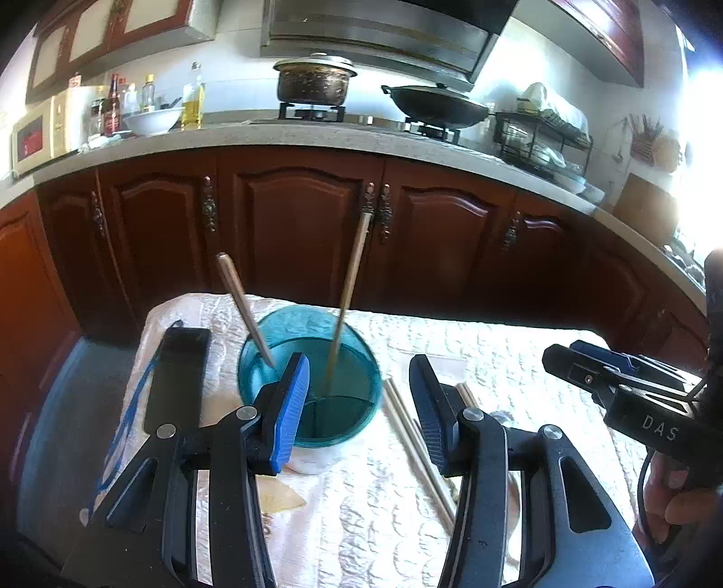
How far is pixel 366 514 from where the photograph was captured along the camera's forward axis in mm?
219

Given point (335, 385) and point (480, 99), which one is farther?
point (480, 99)

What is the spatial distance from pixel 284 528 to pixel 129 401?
25.6 centimetres

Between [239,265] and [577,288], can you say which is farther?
[577,288]

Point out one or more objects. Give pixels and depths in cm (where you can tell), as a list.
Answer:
- teal utensil holder (312,380)
- pot (314,83): 58.6 cm
- black flat case (178,380): 28.9 cm

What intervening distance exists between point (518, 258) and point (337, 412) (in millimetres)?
821

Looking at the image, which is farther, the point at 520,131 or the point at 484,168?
the point at 520,131

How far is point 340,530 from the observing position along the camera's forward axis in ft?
0.662

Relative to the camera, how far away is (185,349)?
320 millimetres

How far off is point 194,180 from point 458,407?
71.0 cm

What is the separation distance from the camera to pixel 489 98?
0.928 m

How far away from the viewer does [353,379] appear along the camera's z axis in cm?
25.2

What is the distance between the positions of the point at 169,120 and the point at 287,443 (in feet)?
2.748

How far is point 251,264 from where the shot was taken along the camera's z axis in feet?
2.353

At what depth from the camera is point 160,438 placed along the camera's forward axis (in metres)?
0.060

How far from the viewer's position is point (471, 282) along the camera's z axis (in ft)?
2.730

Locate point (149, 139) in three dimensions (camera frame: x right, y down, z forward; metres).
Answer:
(-0.498, -0.372, 0.446)

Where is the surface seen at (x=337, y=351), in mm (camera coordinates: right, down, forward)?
(-19, 53, 258)
